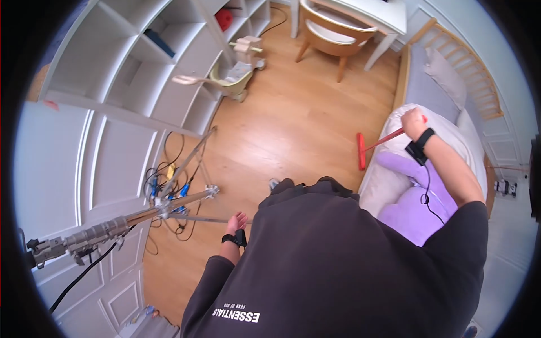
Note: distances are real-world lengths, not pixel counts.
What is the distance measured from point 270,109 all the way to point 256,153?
1.383 ft

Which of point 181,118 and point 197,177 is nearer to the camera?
point 181,118

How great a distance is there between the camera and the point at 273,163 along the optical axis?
1.471m

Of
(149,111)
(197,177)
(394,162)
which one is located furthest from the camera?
(197,177)

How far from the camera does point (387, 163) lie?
1.019m

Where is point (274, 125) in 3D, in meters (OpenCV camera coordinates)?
(-0.044, -0.465, 1.501)

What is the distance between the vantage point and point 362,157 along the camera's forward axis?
4.264ft

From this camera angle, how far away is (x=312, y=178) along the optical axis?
1.439 metres

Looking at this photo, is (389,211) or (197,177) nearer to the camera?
(389,211)

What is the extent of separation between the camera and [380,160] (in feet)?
3.419

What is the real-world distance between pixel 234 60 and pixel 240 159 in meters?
0.908

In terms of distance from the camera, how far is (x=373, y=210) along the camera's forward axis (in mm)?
1097

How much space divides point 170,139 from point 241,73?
943 millimetres

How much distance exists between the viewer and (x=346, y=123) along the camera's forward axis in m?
1.471

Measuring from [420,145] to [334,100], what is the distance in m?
1.366

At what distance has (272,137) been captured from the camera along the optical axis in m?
1.493

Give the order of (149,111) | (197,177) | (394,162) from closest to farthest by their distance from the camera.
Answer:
(149,111) < (394,162) < (197,177)

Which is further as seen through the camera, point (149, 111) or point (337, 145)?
point (337, 145)

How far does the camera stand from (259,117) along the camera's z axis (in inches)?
59.02

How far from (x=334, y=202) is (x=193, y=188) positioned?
139.2 centimetres

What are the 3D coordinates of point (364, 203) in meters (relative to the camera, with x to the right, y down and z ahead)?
(0.625, 0.185, 1.156)

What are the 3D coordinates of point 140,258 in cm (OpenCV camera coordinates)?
(-177.3, 103.2, 151.7)

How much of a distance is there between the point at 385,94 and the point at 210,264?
5.928ft
